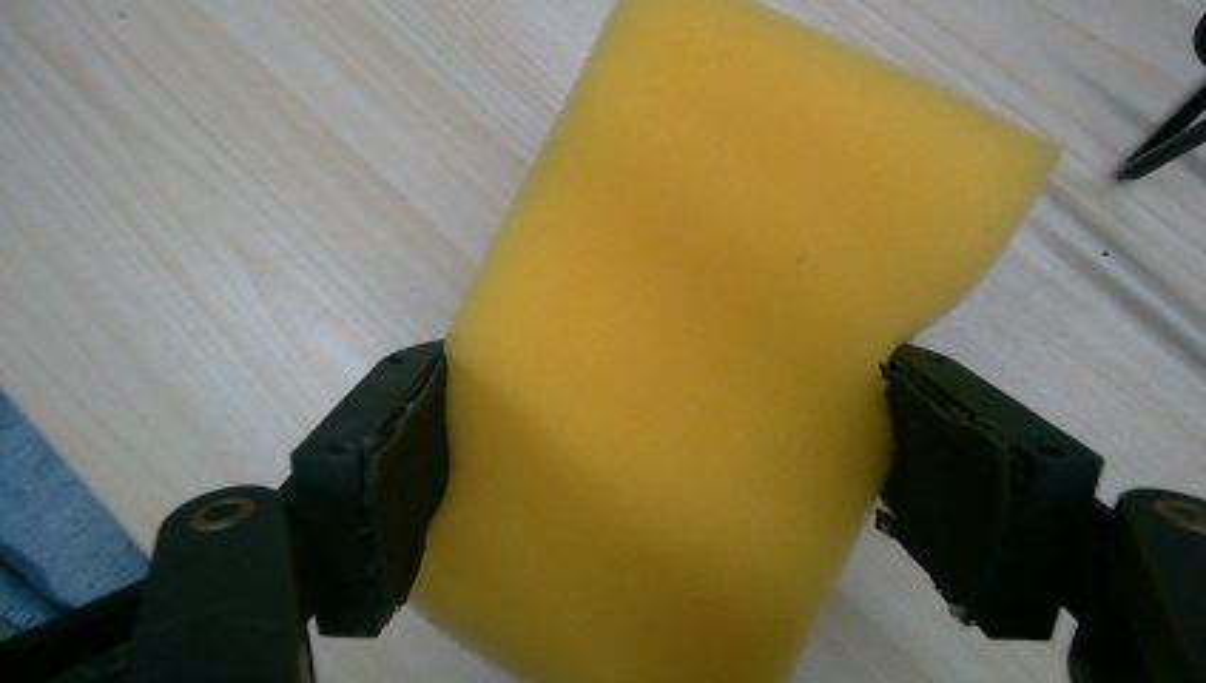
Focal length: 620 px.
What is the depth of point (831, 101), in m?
0.089
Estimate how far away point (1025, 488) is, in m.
0.065
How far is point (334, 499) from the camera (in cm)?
6.6
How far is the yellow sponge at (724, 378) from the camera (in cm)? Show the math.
Actual size: about 6.8 cm
Edges: (490, 257), (886, 462)
Size in the image = sqrt((886 - 490)^2 + (462 - 257)^2) = 446 px
Distance from the camera = focal length * actual size / size in the image = 620 * 6.8 / 446 = 9.5 cm
